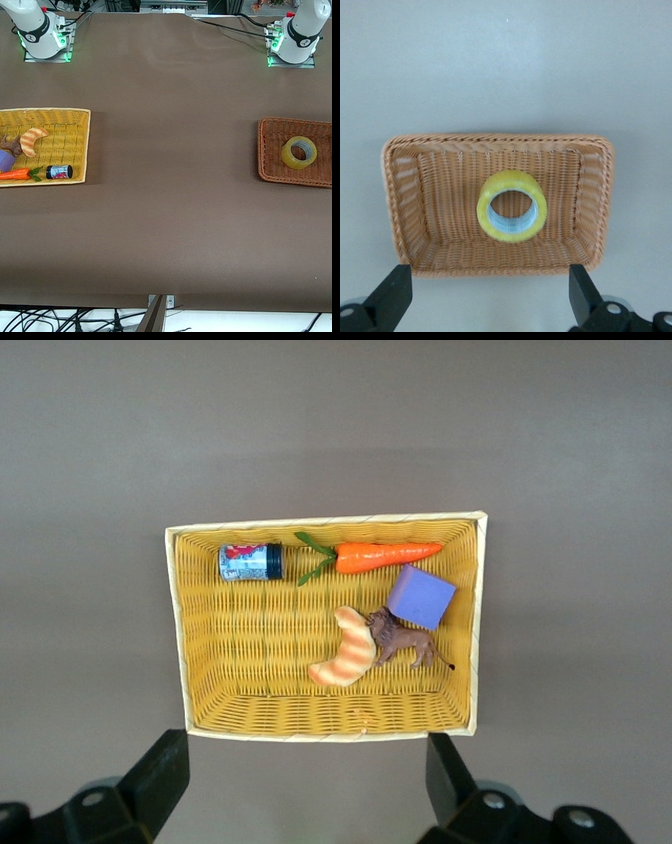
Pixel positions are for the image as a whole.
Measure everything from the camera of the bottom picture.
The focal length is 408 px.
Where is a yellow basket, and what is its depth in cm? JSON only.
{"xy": [325, 522], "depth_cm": 48.8}
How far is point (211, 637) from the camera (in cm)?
57.8
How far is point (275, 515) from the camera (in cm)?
55.5
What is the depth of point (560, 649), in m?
0.58
